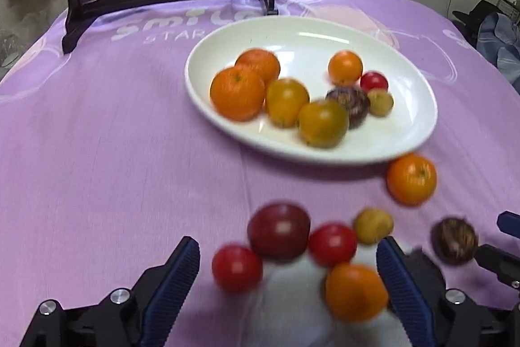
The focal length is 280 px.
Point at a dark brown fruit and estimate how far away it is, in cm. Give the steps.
Pixel: (277, 231)
Opposite edges: (247, 226), (308, 236)
Size in the image = √((308 - 247)² + (236 - 226)²) = 62 px
Real size ≈ 3.6 cm
Depth = focal length · real size / size in the image = 280 · 3.6 / 62 = 16.3 cm
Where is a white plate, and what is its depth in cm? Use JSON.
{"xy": [305, 45], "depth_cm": 32.8}
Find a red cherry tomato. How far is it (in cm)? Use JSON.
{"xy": [332, 243], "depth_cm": 16.0}
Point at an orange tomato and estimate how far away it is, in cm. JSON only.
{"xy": [412, 175], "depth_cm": 19.7}
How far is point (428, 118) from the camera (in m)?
0.237
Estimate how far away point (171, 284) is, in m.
0.083
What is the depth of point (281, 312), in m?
0.153
